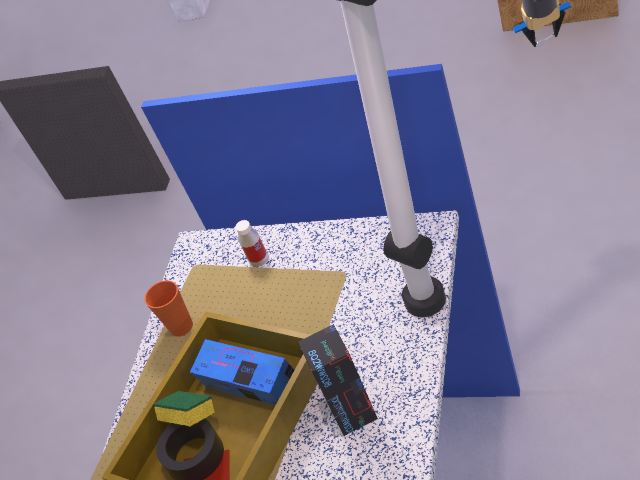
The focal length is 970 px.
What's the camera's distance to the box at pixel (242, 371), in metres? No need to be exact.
1.8 m.

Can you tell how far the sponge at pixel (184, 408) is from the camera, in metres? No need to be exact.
1.7 m.

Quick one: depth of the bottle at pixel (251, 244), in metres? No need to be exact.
2.0 m.

